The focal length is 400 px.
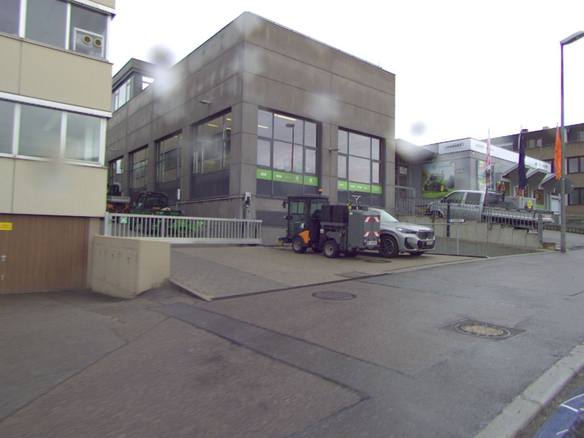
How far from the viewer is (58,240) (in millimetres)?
11227

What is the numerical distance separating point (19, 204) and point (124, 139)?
671 inches

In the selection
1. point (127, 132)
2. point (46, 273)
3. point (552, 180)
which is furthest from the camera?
point (552, 180)

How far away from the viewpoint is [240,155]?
15418 millimetres

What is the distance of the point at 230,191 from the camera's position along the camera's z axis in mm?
15804

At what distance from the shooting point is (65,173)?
11226 mm

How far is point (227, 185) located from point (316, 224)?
479cm

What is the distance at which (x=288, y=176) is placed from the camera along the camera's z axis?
1720 cm

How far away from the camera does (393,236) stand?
1288cm

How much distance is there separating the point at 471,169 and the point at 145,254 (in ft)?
87.7

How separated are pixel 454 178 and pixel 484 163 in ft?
7.48

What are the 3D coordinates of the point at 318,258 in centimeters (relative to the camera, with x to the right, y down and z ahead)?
(79, 115, 1244)

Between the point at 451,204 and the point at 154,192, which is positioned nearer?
the point at 154,192

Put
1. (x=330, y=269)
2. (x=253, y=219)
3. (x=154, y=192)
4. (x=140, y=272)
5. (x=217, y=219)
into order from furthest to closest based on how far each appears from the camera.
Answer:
1. (x=154, y=192)
2. (x=253, y=219)
3. (x=217, y=219)
4. (x=330, y=269)
5. (x=140, y=272)

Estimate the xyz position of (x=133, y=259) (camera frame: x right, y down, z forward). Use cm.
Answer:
(-325, 80, 795)

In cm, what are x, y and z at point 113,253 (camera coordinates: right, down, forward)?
(-420, 78, 905)

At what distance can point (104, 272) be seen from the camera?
9517 mm

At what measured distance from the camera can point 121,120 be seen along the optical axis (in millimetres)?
27076

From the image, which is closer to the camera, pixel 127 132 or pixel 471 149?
pixel 127 132

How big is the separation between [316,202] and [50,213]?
27.0 ft

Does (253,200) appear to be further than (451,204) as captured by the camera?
No

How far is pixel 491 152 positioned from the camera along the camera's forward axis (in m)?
28.3

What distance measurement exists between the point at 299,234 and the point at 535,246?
9.94 m
